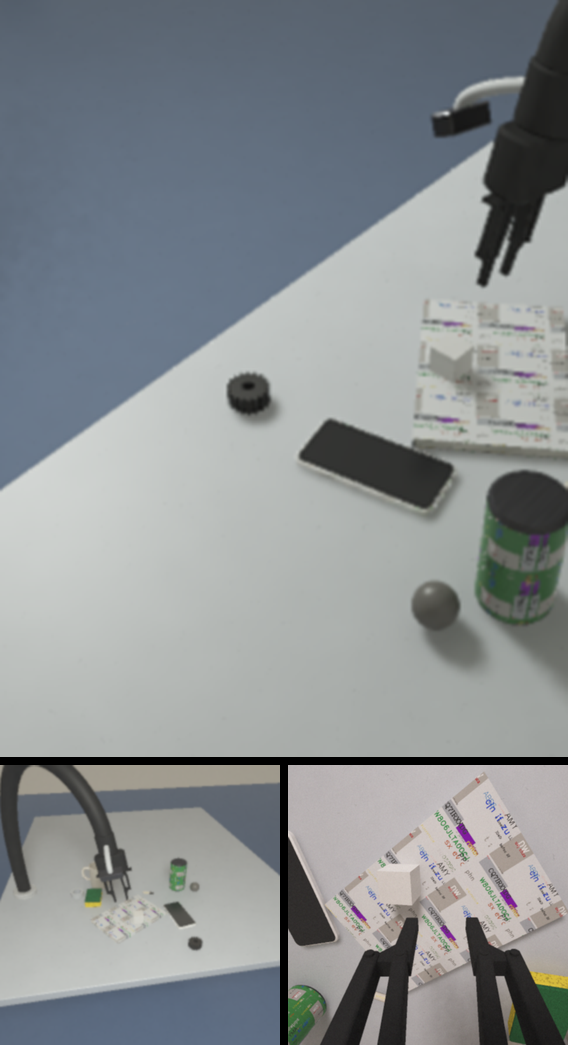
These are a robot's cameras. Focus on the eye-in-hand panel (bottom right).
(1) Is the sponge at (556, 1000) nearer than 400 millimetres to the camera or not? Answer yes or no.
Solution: yes
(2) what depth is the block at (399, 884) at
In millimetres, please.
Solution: 204 millimetres
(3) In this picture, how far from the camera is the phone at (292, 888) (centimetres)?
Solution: 28.0 centimetres
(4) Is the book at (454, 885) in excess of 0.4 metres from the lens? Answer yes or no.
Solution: no
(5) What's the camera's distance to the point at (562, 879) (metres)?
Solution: 0.209 metres
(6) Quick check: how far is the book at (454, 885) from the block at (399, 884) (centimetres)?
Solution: 5.8 centimetres
